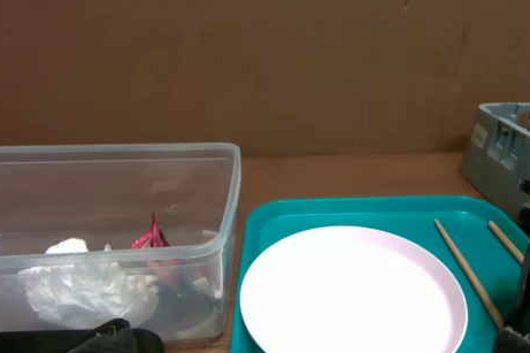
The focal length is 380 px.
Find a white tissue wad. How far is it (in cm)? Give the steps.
Pixel: (81, 294)
Endpoints: (28, 299), (158, 292)
Span in pixels = √((158 − 28)² + (299 − 292)²) = 130 px
Actual span ≈ 8.2 cm
Depth = focal length × actual span / span in pixels = 380 × 8.2 / 130 = 24.0 cm
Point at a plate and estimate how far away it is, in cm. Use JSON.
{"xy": [354, 311], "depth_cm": 31.6}
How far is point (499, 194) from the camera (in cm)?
48.1
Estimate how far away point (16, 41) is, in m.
0.487
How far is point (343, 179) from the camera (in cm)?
54.1
